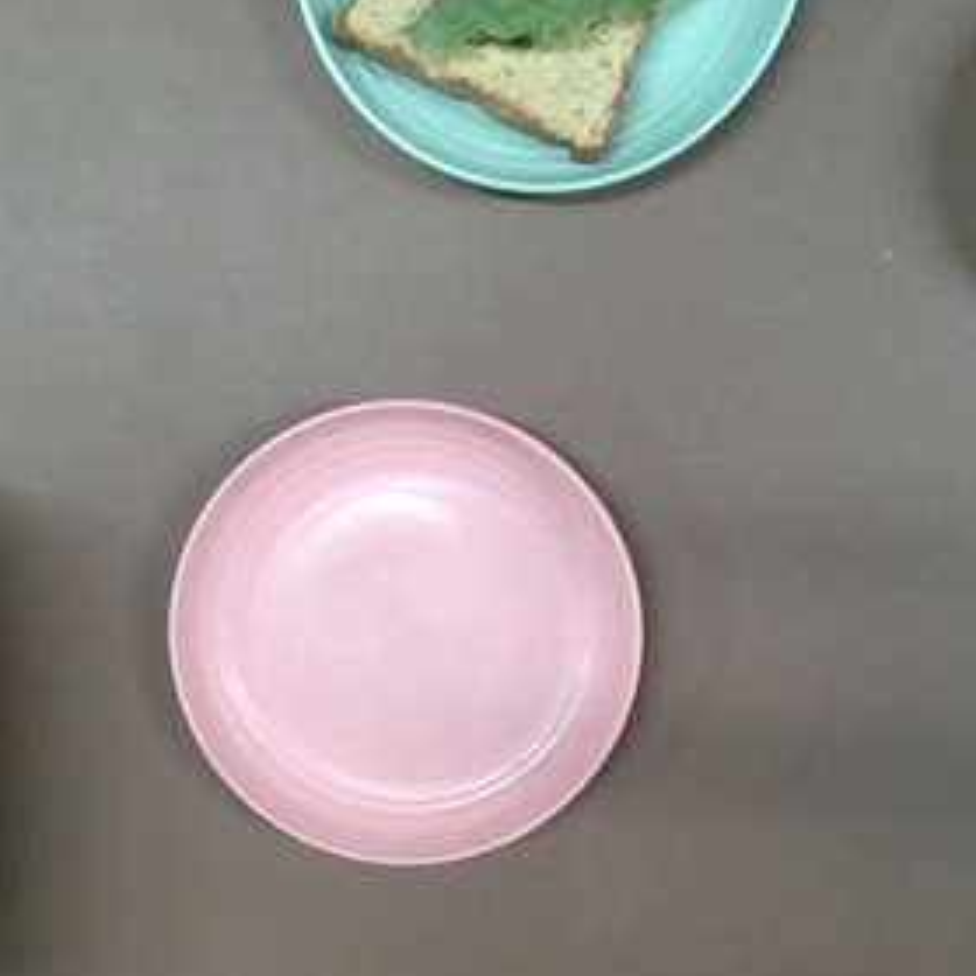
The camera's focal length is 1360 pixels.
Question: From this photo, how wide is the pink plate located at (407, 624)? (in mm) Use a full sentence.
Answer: The width of the pink plate located at (407, 624) is 199 mm.

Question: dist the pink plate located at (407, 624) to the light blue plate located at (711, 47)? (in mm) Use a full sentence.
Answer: A string stretched from the pink plate located at (407, 624) to the light blue plate located at (711, 47) would measure 263 mm.

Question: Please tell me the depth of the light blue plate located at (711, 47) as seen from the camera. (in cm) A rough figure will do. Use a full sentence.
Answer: Looking through the camera, the light blue plate located at (711, 47) is about 53 cm away.

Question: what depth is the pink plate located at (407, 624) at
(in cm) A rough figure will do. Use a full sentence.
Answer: The pink plate located at (407, 624) has a depth from the camera of 59 cm.

